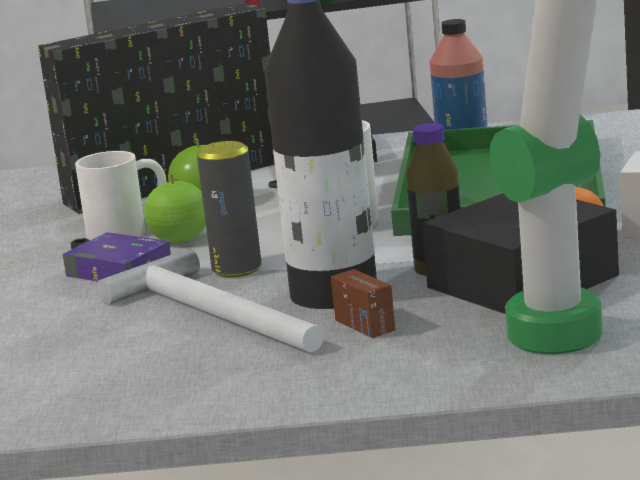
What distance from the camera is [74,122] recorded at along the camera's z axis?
1.955 meters

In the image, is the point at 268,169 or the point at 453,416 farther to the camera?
the point at 268,169

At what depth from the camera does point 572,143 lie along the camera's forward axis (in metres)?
1.422

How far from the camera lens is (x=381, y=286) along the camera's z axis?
1.537m

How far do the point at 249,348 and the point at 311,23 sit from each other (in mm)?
307

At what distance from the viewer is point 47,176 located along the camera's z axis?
2153mm

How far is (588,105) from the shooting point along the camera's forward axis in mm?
5361

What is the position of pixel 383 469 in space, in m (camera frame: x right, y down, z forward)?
(0.120, 0.433, 3.152)

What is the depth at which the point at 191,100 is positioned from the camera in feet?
6.633

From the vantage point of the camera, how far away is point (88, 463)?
139.5 cm

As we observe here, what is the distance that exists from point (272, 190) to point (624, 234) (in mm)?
466

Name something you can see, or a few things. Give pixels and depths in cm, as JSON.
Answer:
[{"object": "hammer", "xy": [207, 299], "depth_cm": 162.3}, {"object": "box", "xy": [363, 303], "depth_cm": 153.7}]

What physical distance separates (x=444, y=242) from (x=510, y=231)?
6.8 cm

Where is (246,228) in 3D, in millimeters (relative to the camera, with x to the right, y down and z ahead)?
(-75, -12, 1714)

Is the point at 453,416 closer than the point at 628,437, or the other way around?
the point at 453,416

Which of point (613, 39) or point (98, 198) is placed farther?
point (613, 39)

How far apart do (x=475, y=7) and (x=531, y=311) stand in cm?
383.0

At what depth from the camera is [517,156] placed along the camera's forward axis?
142.0cm
